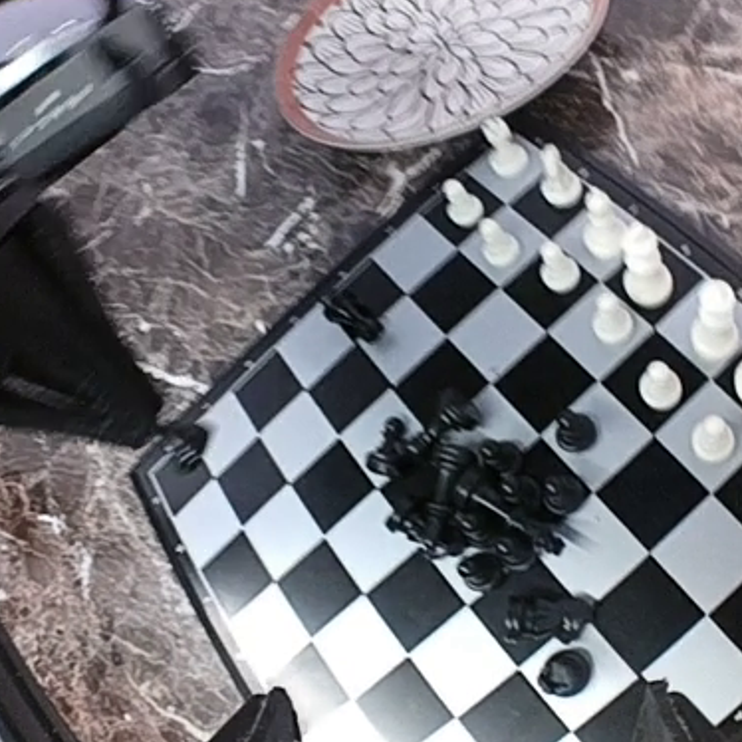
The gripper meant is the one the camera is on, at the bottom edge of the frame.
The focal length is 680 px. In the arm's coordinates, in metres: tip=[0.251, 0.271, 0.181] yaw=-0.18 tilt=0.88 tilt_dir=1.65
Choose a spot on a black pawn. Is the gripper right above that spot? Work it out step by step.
Black pawn: pixel (568, 671)
Going straight down, the gripper lands at: (593, 683)
Gap right in the picture: about -0.009 m
Gap up in the picture: about 0.004 m
Picture right, in the arm's axes = (cos(yaw), sin(yaw)) = (cos(-0.18), sin(-0.18)) = (0.984, -0.179)
Picture up, in the arm's axes = (-sin(yaw), cos(yaw)) = (0.179, 0.984)
Move = gap right * picture right + gap up * picture up = -0.009 * (0.984, -0.179) + 0.004 * (0.179, 0.984) = (-0.008, 0.006) m
Target = tip + move = (0.251, 0.271) + (-0.008, 0.006) = (0.243, 0.277) m
Length of the move = sqrt((-0.008)^2 + 0.006^2) = 0.010 m
Lined up (within 0.02 m)? 0.010 < 0.02, so yes
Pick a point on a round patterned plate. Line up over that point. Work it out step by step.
Round patterned plate: pixel (439, 34)
Going straight down, the gripper lands at: (593, 683)
Gap right in the picture: about -0.063 m
Gap up in the picture: about 0.358 m
Picture right, in the arm's axes = (cos(yaw), sin(yaw)) = (cos(-0.18), sin(-0.18)) = (0.984, -0.179)
Picture up, in the arm's axes = (-sin(yaw), cos(yaw)) = (0.179, 0.984)
Move = gap right * picture right + gap up * picture up = -0.063 * (0.984, -0.179) + 0.358 * (0.179, 0.984) = (0.002, 0.364) m
Target = tip + move = (0.251, 0.271) + (0.002, 0.364) = (0.253, 0.635) m
Length of the move = sqrt(0.002^2 + 0.364^2) = 0.364 m
Lined up before moving (within 0.02 m)? 0.364 >= 0.02, so no
